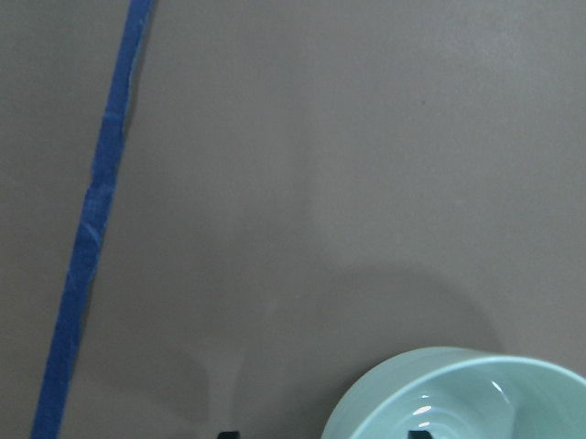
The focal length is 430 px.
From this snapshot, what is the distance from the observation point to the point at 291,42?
0.547 ft

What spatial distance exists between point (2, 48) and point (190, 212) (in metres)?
0.089

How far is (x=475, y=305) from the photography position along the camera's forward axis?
0.593ft

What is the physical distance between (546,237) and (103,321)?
185 mm

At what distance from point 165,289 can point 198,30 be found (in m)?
0.100

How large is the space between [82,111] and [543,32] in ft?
0.624

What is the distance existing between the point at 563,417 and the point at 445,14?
0.538 feet

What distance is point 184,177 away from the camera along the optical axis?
163mm

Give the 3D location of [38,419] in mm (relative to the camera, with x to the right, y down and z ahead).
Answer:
(-96, 74, 159)

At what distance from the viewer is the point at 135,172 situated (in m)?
0.161

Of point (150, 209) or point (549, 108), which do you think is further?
point (549, 108)

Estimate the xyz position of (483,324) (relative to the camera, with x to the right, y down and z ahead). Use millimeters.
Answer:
(81, 44, 182)

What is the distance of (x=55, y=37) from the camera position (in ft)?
0.510

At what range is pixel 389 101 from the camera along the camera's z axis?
17.3cm

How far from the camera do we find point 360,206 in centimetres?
17.3

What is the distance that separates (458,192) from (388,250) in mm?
38

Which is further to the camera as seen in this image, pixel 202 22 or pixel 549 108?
pixel 549 108

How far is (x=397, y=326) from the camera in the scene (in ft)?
0.579

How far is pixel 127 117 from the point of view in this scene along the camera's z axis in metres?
0.160

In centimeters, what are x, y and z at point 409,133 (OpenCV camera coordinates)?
(4.8, -3.6, 17.4)
